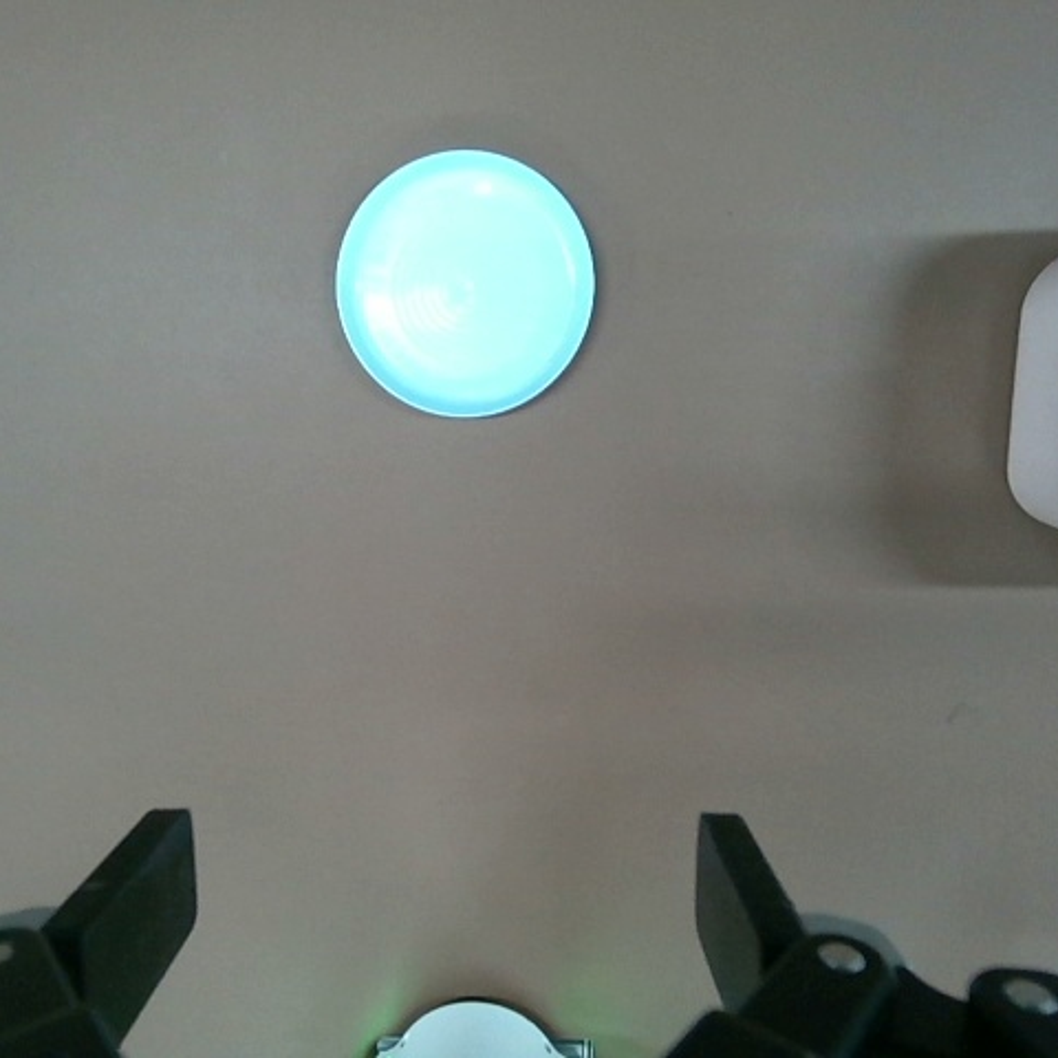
[INFO] the blue plate breadth: 7.3 inches
[INFO] the blue plate depth estimate: 24.5 inches
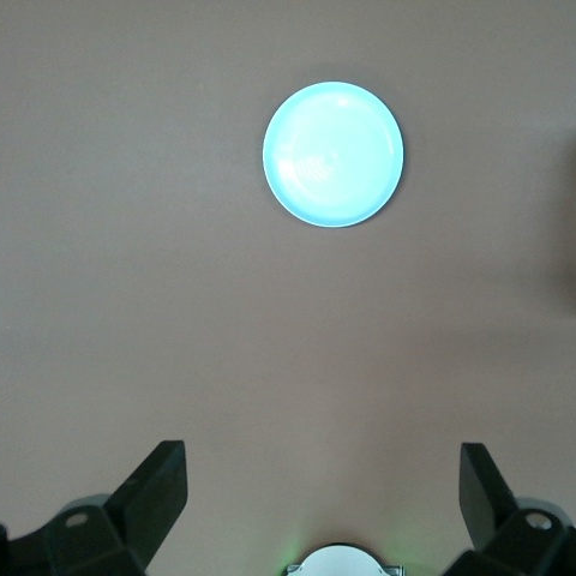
[INFO] the blue plate depth estimate: 24.5 inches
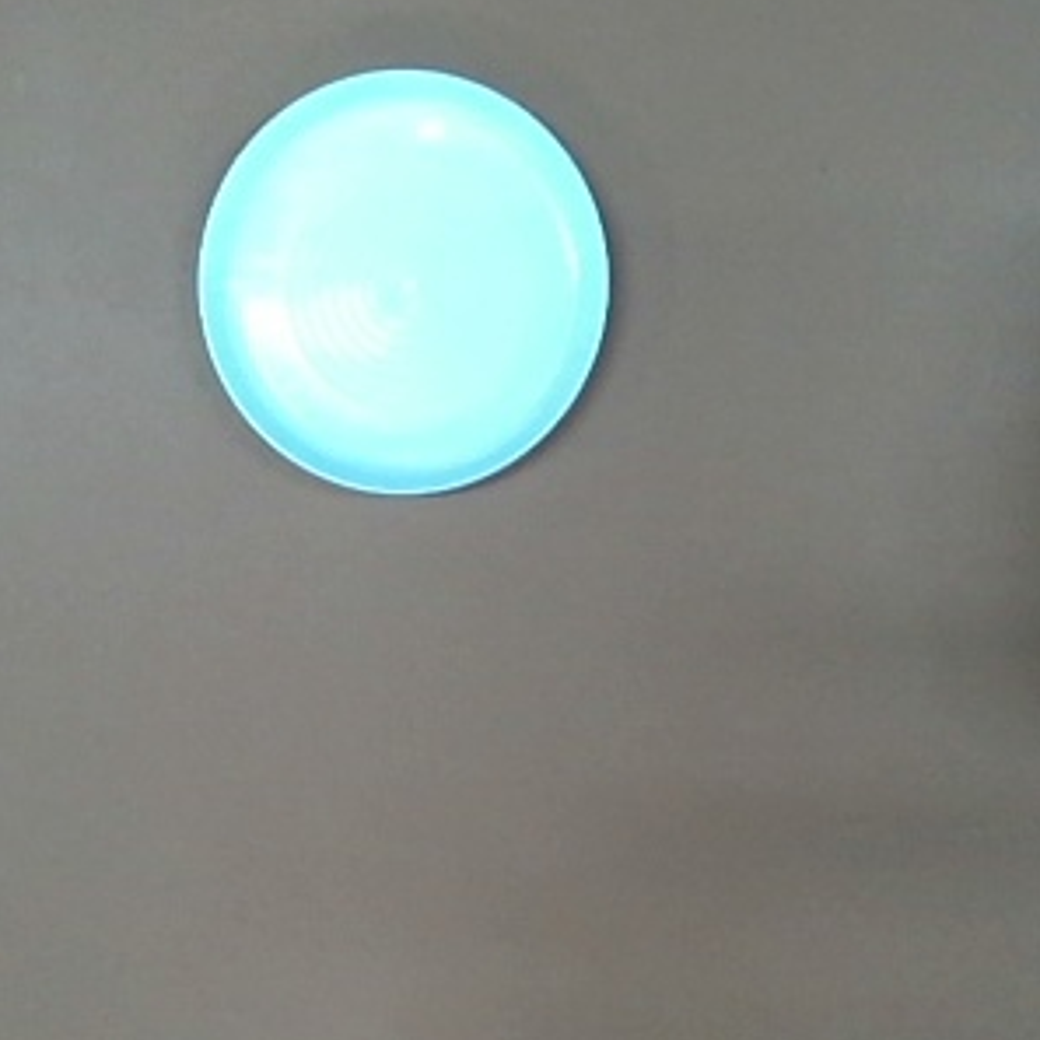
[INFO] the blue plate depth estimate: 24.5 inches
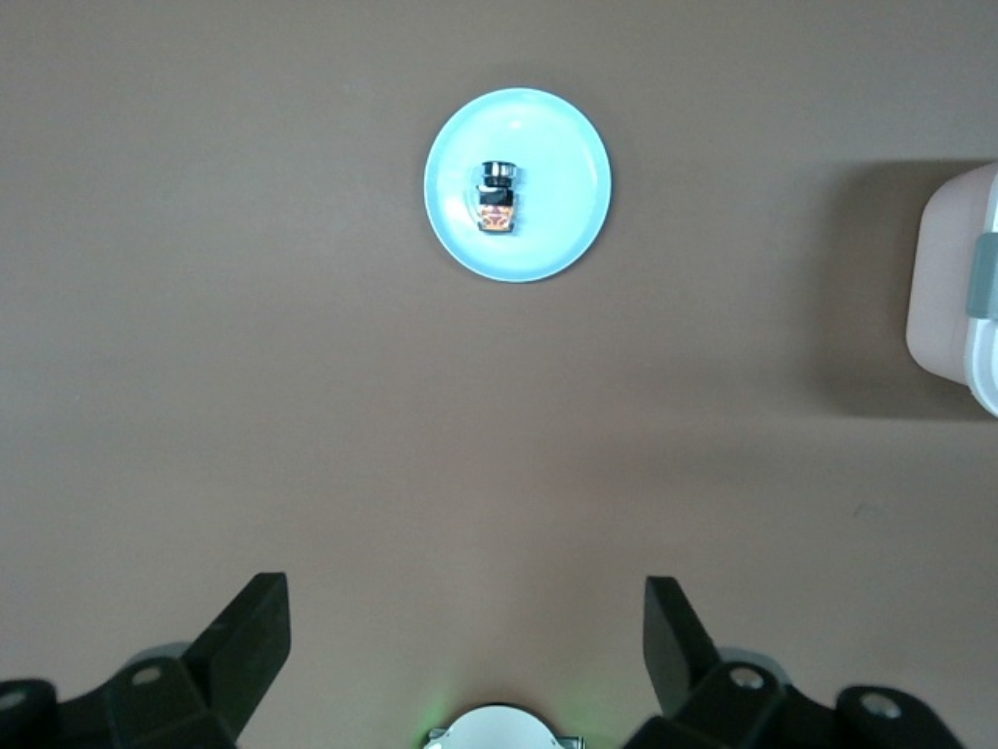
[INFO] the blue plate depth estimate: 23.6 inches
